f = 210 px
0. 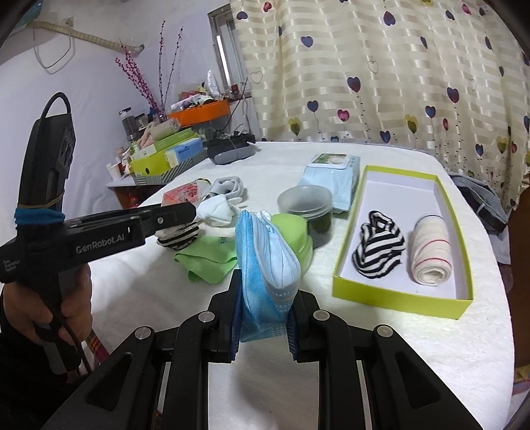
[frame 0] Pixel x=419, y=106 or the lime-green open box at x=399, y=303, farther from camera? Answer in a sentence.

In terms of distance to the camera, between pixel x=419, y=106 and the lime-green open box at x=399, y=303 the larger belongs to pixel x=419, y=106.

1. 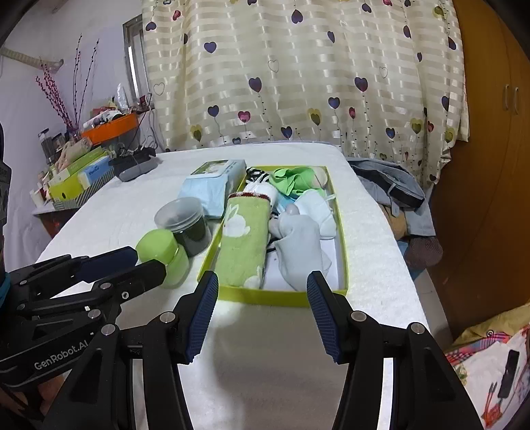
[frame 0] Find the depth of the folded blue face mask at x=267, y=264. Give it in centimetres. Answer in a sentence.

Seen from the camera, the folded blue face mask at x=267, y=264 lies at a depth of 9.1 centimetres.

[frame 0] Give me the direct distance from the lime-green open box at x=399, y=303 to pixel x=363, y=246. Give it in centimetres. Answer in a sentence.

Taking depth into account, the lime-green open box at x=399, y=303 and pixel x=363, y=246 are 7.2 centimetres apart.

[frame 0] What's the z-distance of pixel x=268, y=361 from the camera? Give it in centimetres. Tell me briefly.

Pixel x=268, y=361 has a depth from the camera of 15.0 centimetres.

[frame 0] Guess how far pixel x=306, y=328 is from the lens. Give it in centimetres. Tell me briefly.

The camera's distance to pixel x=306, y=328 comes out to 7.2 centimetres.

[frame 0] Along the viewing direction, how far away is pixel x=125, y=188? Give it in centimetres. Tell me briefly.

Pixel x=125, y=188 has a depth from the camera of 104.6 centimetres.

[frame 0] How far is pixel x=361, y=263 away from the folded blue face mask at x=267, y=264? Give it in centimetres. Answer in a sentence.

A straight line from pixel x=361, y=263 to the folded blue face mask at x=267, y=264 would be 14.6 centimetres long.

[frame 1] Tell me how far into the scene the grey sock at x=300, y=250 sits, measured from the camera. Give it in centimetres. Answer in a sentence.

The camera is separated from the grey sock at x=300, y=250 by 20.2 centimetres.

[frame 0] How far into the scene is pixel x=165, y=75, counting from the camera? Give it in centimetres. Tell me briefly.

Measured from the camera, pixel x=165, y=75 is 88.2 centimetres away.

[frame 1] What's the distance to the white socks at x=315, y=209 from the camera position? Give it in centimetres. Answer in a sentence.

Seen from the camera, the white socks at x=315, y=209 lie at a depth of 25.6 centimetres.

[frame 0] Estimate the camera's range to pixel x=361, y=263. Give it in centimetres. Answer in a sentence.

Seen from the camera, pixel x=361, y=263 lies at a depth of 19.6 centimetres.

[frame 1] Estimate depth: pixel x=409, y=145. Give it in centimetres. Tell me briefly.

Pixel x=409, y=145 is at a depth of 74.2 centimetres.

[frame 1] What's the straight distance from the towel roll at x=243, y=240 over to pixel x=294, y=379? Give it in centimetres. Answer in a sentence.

A string stretched from the towel roll at x=243, y=240 to pixel x=294, y=379 would measure 14.7 centimetres.

